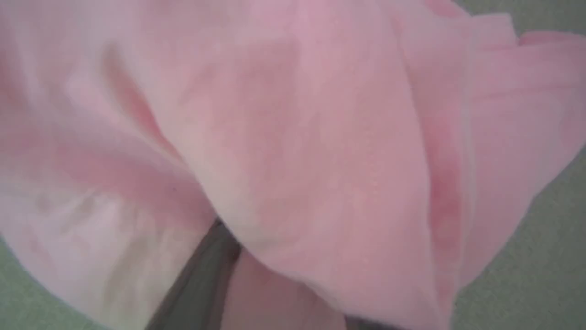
<question>In this picture, how far from the camera is the point at x=513, y=293, in mm?</question>
<answer>132 mm.</answer>
<question>Estimate how far from the lens the point at x=505, y=305 is. Report lengths in mm.</question>
<answer>131 mm.</answer>
<question>Checking: how far is the point at x=505, y=305 from the point at x=490, y=294, in mm?</question>
<answer>16 mm.</answer>
<question>How far from the camera would you say the point at x=500, y=287 is, in mm?</question>
<answer>131 mm.</answer>
<question>Please estimate how far the point at x=513, y=293 lies from the point at x=539, y=309. Report lengths in mm.</question>
<answer>26 mm.</answer>
<question>The point at x=490, y=294 is how far from the camera, in mm?</question>
<answer>129 mm.</answer>
<question>Find the depth of the point at x=539, y=309. Report lengths in mm.</question>
<answer>134 mm.</answer>
